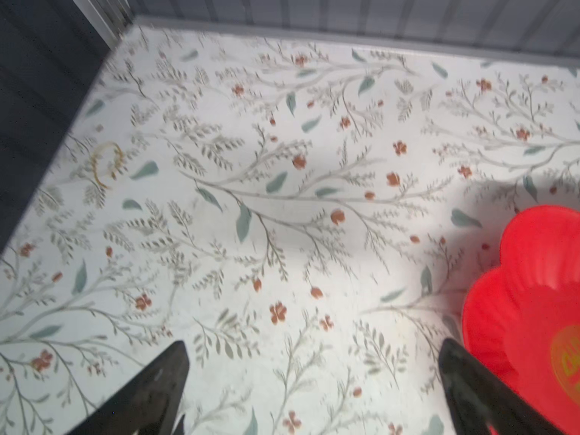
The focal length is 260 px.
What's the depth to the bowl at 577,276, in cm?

23.8

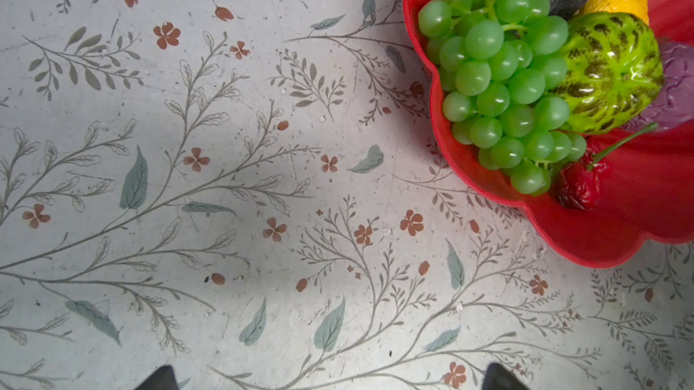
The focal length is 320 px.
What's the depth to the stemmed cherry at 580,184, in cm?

21.1

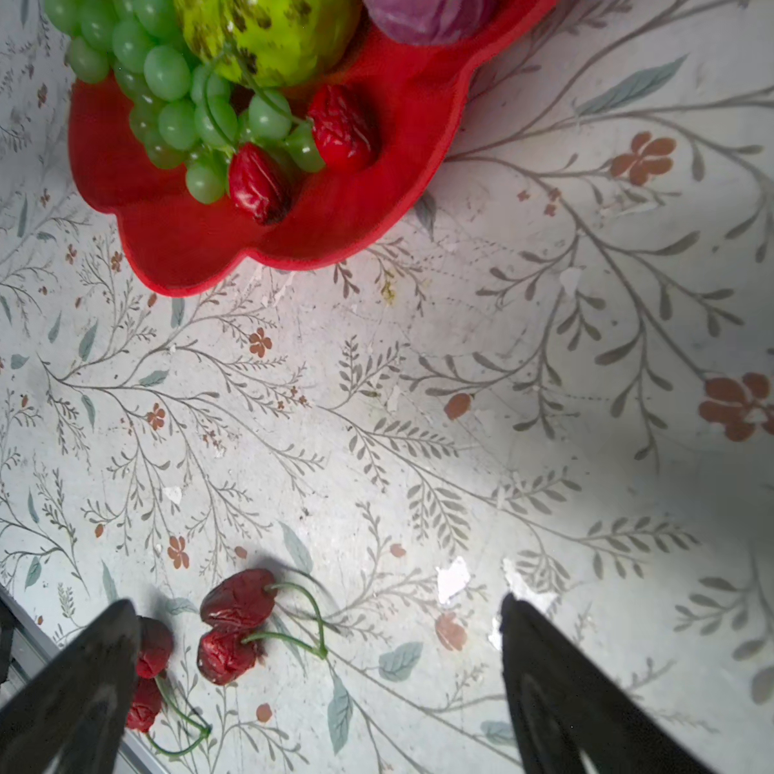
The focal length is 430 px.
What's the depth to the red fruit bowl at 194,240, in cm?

20.0

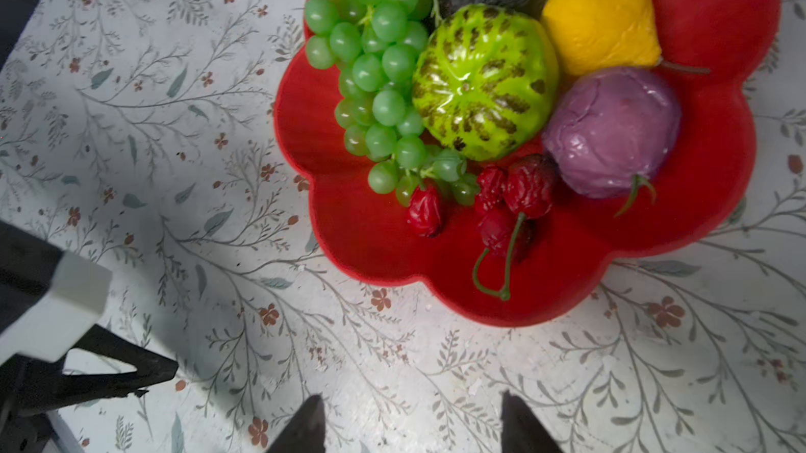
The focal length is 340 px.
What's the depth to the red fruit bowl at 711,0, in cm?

16.6

